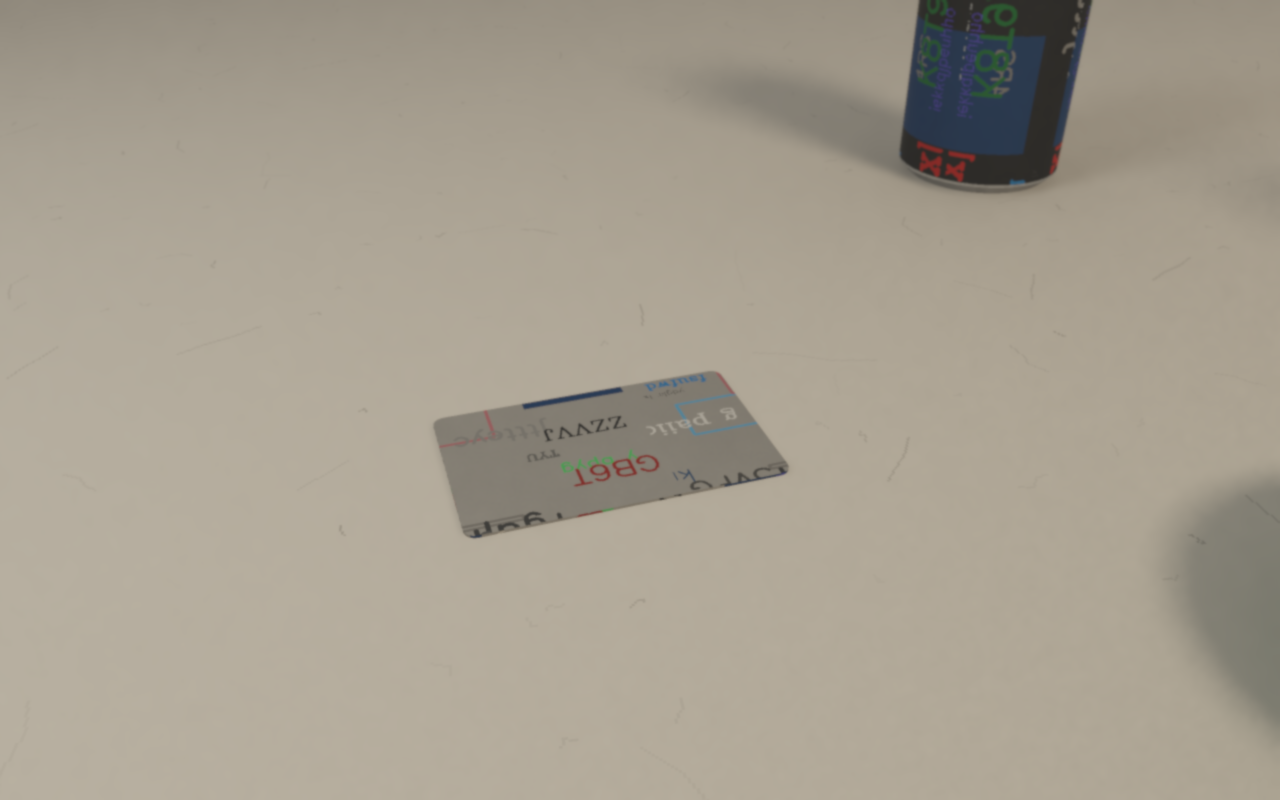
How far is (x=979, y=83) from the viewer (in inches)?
16.25

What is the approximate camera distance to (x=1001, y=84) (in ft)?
1.347

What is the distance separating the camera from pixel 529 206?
43.0 cm

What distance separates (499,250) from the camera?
0.395 metres

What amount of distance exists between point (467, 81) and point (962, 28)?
280 millimetres

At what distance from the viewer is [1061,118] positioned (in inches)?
16.84

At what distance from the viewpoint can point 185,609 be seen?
236 mm

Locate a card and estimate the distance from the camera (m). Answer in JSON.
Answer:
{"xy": [600, 452], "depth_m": 0.284}

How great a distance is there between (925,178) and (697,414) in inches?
8.08

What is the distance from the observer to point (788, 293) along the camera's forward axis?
364mm

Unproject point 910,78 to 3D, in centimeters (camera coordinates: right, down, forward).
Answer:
(11.3, -13.4, 44.3)

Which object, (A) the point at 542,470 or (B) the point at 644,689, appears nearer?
(B) the point at 644,689

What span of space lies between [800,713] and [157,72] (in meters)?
0.553

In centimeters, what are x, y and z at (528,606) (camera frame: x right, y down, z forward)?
(-2.5, 4.6, 23.6)

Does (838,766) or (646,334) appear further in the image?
(646,334)

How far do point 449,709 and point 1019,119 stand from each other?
32.7cm

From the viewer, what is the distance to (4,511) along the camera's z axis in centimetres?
26.6

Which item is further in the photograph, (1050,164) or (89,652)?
(1050,164)
